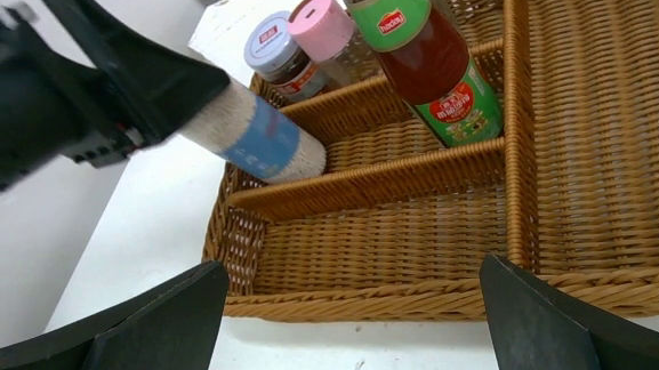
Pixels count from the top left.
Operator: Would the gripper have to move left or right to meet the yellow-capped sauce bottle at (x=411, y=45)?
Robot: Right.
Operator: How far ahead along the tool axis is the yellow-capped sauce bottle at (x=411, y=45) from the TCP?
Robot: 149 mm.
